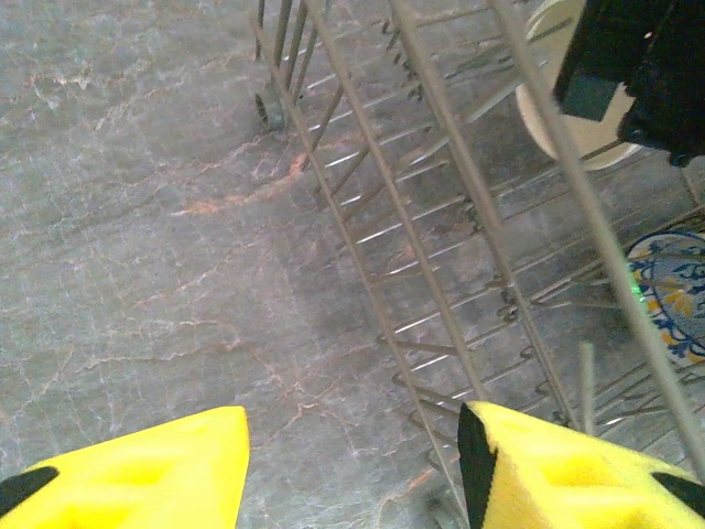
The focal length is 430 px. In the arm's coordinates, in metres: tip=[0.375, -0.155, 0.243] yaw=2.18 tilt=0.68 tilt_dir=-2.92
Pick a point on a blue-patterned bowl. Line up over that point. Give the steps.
Blue-patterned bowl: at (666, 259)
Going straight down, the gripper lands at: (262, 368)
Error right in the image ≈ 0.305 m
Error up in the image ≈ 0.079 m
Image right, in the arm's axes = (cos(yaw), sin(yaw)) = (cos(2.18), sin(2.18)) = (-0.572, 0.820)
Image up, in the arm's axes = (-sin(yaw), cos(yaw)) = (-0.820, -0.572)
Move = error right · image right + error up · image up = 0.305 · (-0.572, 0.820) + 0.079 · (-0.820, -0.572) = (-0.239, 0.205) m
New position = tip + move = (0.375, -0.155) + (-0.239, 0.205) = (0.136, 0.050) m
Length of the move = √((-0.239)² + 0.205²) = 0.315 m
Lined up already (within 0.02 m)? 0.315 ≥ 0.02, so no
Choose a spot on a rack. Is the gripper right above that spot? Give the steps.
Rack: at (488, 256)
Going straight down, the gripper lands at: (262, 368)
Error right in the image ≈ 0.187 m
Error up in the image ≈ 0.089 m
Image right, in the arm's axes = (cos(yaw), sin(yaw)) = (cos(2.18), sin(2.18)) = (-0.572, 0.820)
Image up, in the arm's axes = (-sin(yaw), cos(yaw)) = (-0.820, -0.572)
Move = error right · image right + error up · image up = 0.187 · (-0.572, 0.820) + 0.089 · (-0.820, -0.572) = (-0.180, 0.102) m
New position = tip + move = (0.375, -0.155) + (-0.180, 0.102) = (0.195, -0.053) m
Length of the move = √((-0.180)² + 0.102²) = 0.207 m
Lined up (within 0.02 m)? 0.207 ≥ 0.02, so no
